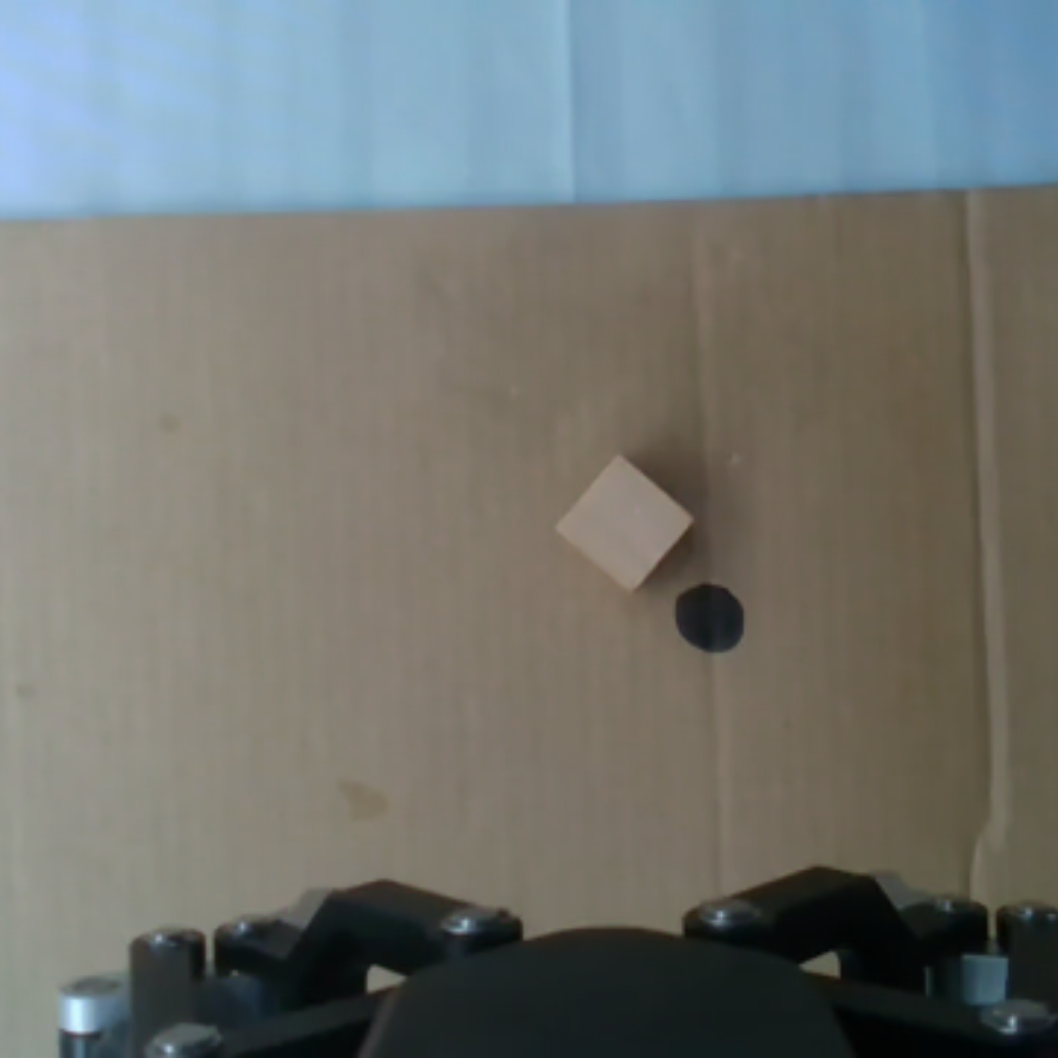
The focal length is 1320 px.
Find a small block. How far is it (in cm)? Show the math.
Pixel: (627, 524)
Opposite edges: (588, 492), (662, 556)
Size in pixels = sqrt((662 - 588)**2 + (556 - 492)**2) = 98 px
Physical size ~ 2.9 cm
Distance from the camera = focal length * physical size / size in pixels = 1320 * 2.9 / 98 = 39.1 cm
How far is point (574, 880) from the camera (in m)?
0.408
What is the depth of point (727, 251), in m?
0.411
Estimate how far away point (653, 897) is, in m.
0.409
